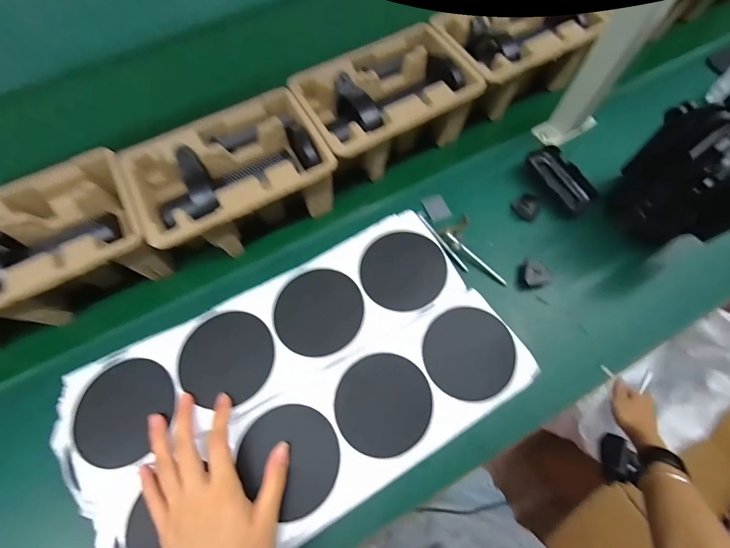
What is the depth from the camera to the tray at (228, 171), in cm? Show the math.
Edges: (139, 221), (327, 145)
Physical span parallel to the image plane ~ 26.6 cm
Span in pixels = sqrt((327 - 139)**2 + (221 - 145)**2) = 203 px
Focal length ~ 360 px
Depth = focal length * physical span / span in pixels = 360 * 26.6 / 203 = 47.2 cm
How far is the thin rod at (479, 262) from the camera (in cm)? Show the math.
Edges: (445, 233), (506, 286)
Physical span parallel to the image plane ~ 10.7 cm
Span in pixels = sqrt((506 - 445)**2 + (286 - 233)**2) = 81 px
Depth = focal length * physical span / span in pixels = 360 * 10.7 / 81 = 47.6 cm
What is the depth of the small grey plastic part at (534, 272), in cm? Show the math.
Edges: (534, 260), (534, 288)
Physical span parallel to the image plane ~ 3.7 cm
Span in pixels = 288 - 260 = 28 px
Depth = focal length * physical span / span in pixels = 360 * 3.7 / 28 = 47.6 cm
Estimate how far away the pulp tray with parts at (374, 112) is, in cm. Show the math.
Edges: (324, 140), (472, 64)
Physical span parallel to the image plane ~ 24.0 cm
Span in pixels = sqrt((472 - 324)**2 + (140 - 64)**2) = 166 px
Depth = focal length * physical span / span in pixels = 360 * 24.0 / 166 = 52.0 cm
